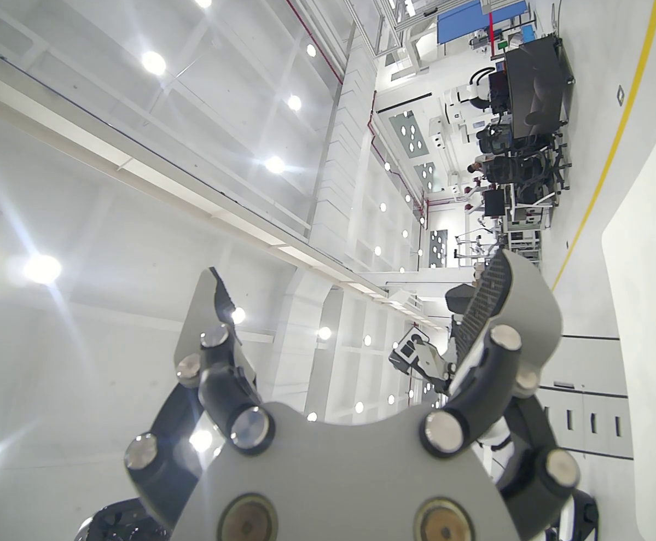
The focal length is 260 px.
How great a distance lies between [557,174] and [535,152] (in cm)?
44.8

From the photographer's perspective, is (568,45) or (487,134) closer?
(568,45)

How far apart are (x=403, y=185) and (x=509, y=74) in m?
4.528

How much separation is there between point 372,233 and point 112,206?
5.069 metres

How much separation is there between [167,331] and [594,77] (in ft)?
17.465

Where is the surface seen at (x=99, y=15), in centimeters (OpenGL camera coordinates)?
(-282.8, 311.0, -266.2)

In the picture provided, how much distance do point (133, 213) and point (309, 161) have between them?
3.366m

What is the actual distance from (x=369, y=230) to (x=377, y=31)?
4.298 meters

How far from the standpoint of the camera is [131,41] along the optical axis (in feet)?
9.753

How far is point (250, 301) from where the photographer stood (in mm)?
4047

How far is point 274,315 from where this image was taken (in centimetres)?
436.5

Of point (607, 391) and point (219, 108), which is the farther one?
point (219, 108)

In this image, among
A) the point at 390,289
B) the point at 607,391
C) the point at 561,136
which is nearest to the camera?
the point at 607,391

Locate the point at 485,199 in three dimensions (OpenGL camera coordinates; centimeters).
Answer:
(294.6, 133.1, -463.2)

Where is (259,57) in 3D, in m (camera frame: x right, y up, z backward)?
(-1.270, 3.947, -4.453)

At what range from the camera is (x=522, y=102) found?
9.393 ft

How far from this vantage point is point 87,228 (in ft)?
8.964

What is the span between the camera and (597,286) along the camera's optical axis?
8.512 ft

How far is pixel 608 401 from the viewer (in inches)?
62.65

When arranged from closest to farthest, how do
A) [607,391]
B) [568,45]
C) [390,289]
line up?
[607,391]
[568,45]
[390,289]

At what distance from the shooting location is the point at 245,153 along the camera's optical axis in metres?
4.281

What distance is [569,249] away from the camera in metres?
3.572
